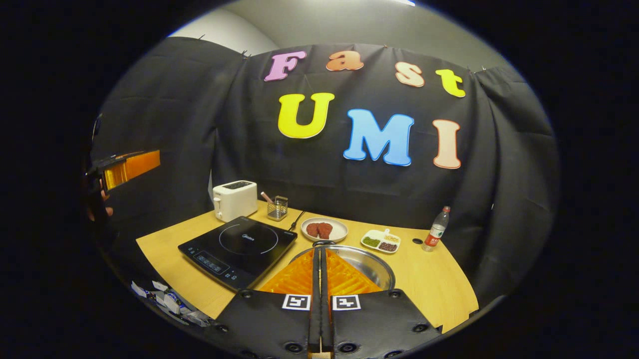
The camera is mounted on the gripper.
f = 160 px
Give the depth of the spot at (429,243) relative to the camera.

20.4 inches.

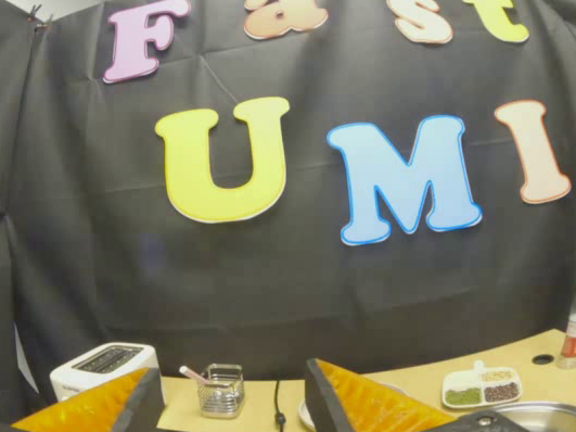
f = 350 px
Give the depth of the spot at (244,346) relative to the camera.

32.4 inches.

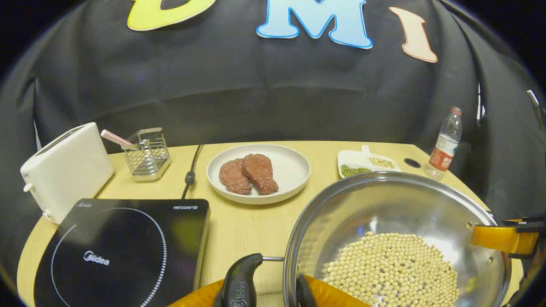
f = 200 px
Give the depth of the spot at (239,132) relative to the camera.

24.2 inches.

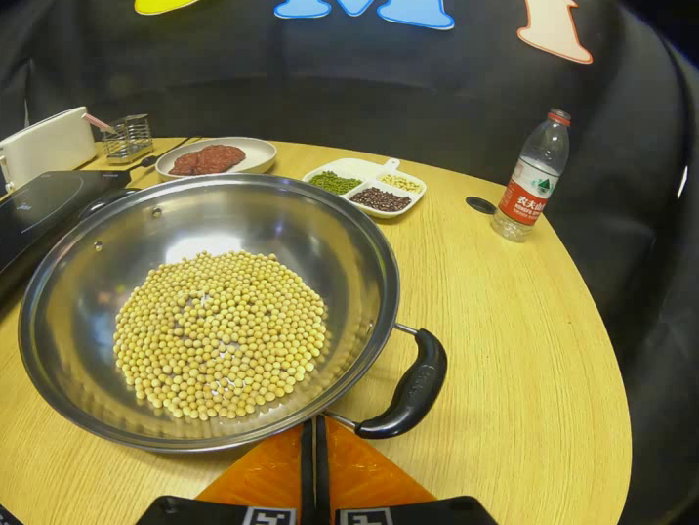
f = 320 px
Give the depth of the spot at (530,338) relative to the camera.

10.6 inches.

